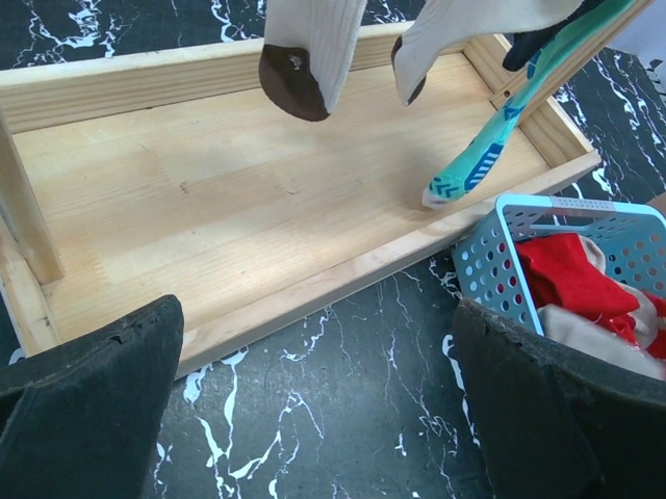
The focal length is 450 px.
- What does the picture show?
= Socks hang over a shallow wooden tray on a dark marbled surface, next to a blue basket holding red and pale fabric items.
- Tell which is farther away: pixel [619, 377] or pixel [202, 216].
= pixel [202, 216]
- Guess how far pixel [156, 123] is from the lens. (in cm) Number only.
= 38.0
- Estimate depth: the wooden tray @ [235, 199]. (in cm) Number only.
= 37.5
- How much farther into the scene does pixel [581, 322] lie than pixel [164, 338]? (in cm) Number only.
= 20.1
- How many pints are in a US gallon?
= 8 pints
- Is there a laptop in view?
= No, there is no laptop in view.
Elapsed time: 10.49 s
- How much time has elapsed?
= 10.49 s
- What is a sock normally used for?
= Covering and warming the foot
